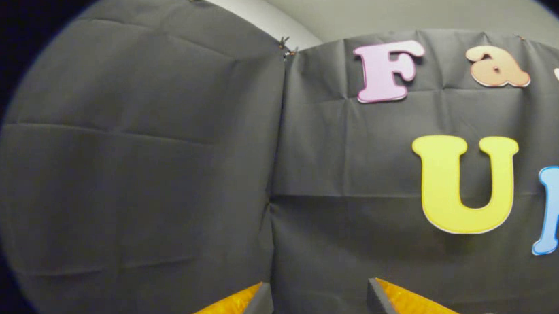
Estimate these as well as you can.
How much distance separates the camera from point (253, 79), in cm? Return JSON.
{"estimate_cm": 92.5}
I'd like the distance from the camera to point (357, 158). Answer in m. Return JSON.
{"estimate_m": 0.726}
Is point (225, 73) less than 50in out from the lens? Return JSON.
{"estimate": true}
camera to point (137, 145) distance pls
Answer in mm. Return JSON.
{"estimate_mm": 531}
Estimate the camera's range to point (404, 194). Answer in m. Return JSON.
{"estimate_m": 0.574}
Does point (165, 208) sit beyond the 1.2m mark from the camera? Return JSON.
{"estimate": false}
